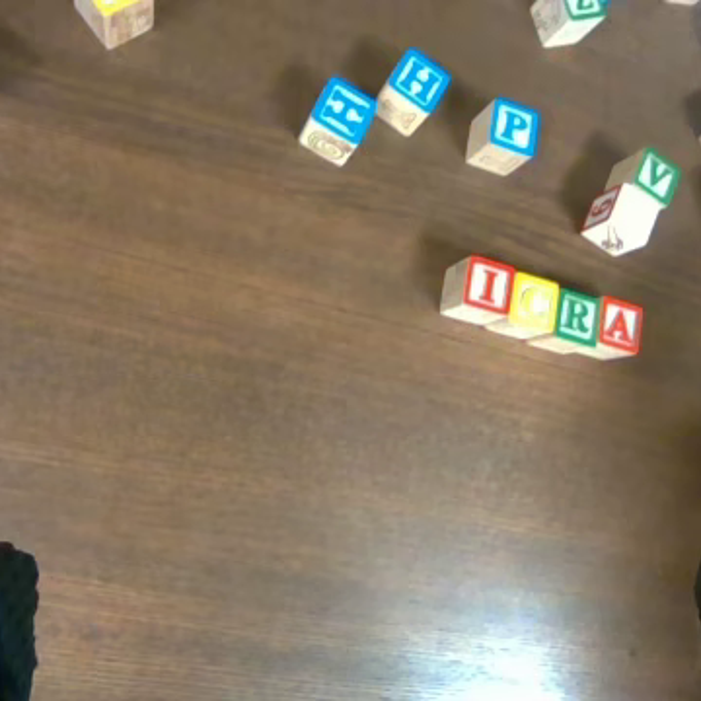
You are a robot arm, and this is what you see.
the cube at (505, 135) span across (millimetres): 43
